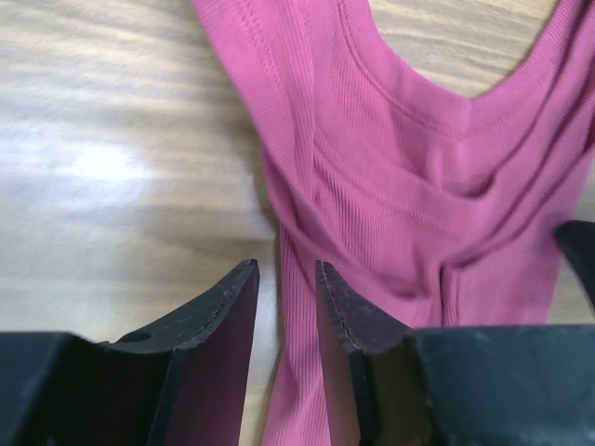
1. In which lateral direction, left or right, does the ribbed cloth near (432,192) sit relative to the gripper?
right
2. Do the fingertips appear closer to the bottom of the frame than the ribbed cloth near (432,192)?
yes
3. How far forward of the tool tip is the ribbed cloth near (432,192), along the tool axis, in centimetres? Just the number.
5.1
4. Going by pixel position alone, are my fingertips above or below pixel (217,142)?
below
